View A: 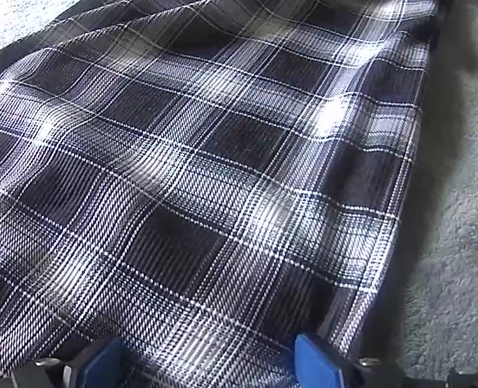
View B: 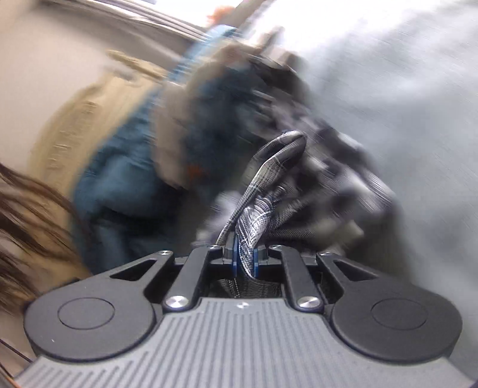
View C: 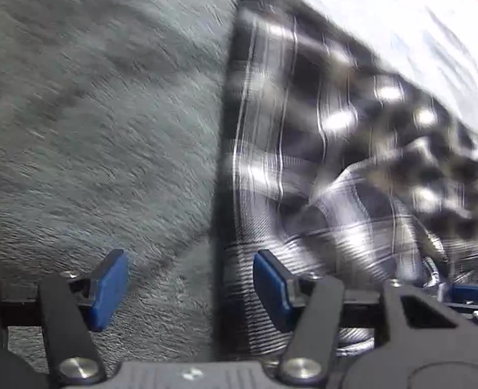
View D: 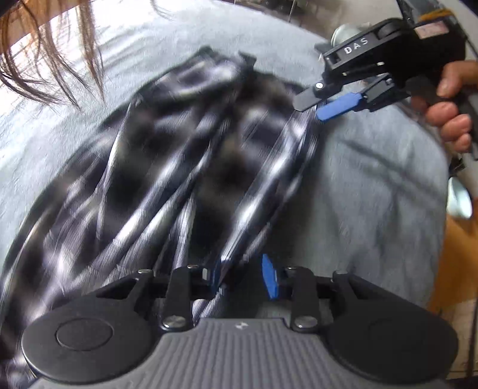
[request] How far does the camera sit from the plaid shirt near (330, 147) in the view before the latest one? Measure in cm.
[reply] ~27.4 cm.
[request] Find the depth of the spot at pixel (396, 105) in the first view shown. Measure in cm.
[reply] ~23.2 cm.
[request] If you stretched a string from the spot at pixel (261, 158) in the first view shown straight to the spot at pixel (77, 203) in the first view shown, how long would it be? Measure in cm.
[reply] ~9.0 cm.
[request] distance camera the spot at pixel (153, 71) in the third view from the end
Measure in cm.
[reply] ~144.3 cm.
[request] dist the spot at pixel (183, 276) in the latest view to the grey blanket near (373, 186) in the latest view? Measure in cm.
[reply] ~25.4 cm.
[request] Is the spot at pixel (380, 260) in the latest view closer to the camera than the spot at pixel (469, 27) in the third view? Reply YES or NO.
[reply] YES.
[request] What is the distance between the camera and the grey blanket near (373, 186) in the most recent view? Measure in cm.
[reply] ~24.7 cm.
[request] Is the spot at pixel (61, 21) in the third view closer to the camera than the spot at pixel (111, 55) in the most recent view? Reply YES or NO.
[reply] YES.
